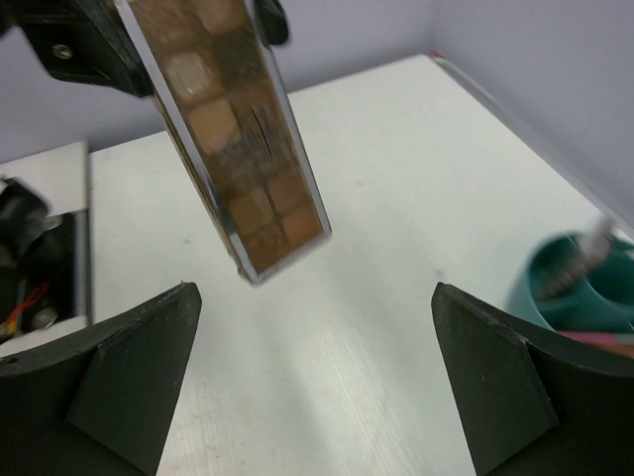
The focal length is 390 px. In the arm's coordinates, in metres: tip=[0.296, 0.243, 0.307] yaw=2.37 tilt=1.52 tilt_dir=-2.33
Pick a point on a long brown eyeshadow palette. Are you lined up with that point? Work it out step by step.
Long brown eyeshadow palette: pixel (221, 99)
Where the gripper would land if it went straight down: (337, 444)
Error right in the image ≈ -0.034 m
Error up in the image ≈ 0.066 m
Image right, in the arm's axes = (cos(yaw), sin(yaw)) = (cos(2.37), sin(2.37)) = (-0.717, 0.697)
Image up, in the arm's axes = (-sin(yaw), cos(yaw)) = (-0.697, -0.717)
Move = error right * image right + error up * image up = -0.034 * (-0.717, 0.697) + 0.066 * (-0.697, -0.717) = (-0.022, -0.071) m
Goal = tip + move = (0.296, 0.243) + (-0.022, -0.071) = (0.274, 0.172) m
Distance to move = sqrt((-0.022)^2 + (-0.071)^2) = 0.074 m
Lined up (within 0.02 m)? 0.074 >= 0.02, so no
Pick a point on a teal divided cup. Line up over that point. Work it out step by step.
Teal divided cup: pixel (599, 302)
Where the gripper would land if it went straight down: (337, 444)
Error right in the image ≈ 0.240 m
Error up in the image ≈ 0.093 m
Image right, in the arm's axes = (cos(yaw), sin(yaw)) = (cos(2.37), sin(2.37)) = (-0.717, 0.697)
Image up, in the arm's axes = (-sin(yaw), cos(yaw)) = (-0.697, -0.717)
Move = error right * image right + error up * image up = 0.240 * (-0.717, 0.697) + 0.093 * (-0.697, -0.717) = (-0.237, 0.101) m
Goal = tip + move = (0.296, 0.243) + (-0.237, 0.101) = (0.059, 0.344) m
Distance to move = sqrt((-0.237)^2 + 0.101^2) = 0.258 m
Lined up before the move (within 0.02 m)? 0.258 >= 0.02, so no
